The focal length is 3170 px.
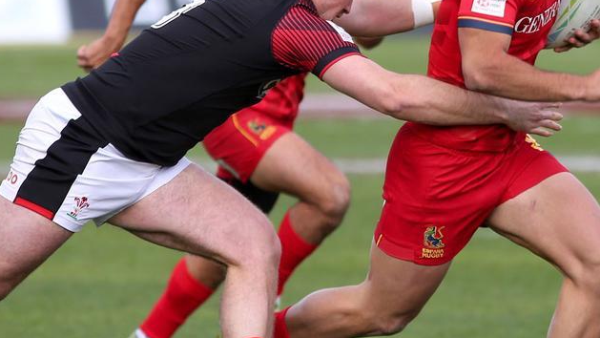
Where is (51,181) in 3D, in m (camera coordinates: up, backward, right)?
(-0.05, -11.31, -0.89)

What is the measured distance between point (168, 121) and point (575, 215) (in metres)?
1.64

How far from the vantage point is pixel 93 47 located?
596 inches

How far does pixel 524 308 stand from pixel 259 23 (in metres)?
7.69

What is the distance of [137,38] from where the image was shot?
38.3 ft

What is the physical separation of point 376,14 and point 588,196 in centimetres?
176

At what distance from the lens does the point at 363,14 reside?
13.4 metres

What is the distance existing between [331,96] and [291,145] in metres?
27.6

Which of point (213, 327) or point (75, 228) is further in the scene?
point (213, 327)

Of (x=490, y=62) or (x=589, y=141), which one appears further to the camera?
(x=589, y=141)

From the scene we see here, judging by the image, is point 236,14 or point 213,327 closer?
point 236,14

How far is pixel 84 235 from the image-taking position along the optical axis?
24.1m

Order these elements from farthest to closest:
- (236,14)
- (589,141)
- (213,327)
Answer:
(589,141)
(213,327)
(236,14)

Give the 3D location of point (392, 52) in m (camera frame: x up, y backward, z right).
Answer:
(1.92, -52.04, 1.52)

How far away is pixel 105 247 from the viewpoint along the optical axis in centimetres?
2291

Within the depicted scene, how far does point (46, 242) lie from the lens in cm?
1132

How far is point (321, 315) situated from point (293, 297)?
241 inches

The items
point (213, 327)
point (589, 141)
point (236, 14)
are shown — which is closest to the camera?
point (236, 14)

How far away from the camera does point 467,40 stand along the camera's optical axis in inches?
452

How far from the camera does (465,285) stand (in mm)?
19919

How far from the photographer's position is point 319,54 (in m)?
10.9

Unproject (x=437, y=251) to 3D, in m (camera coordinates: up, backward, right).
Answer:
(-0.32, -12.28, 0.53)

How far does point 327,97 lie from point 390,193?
98.8 feet
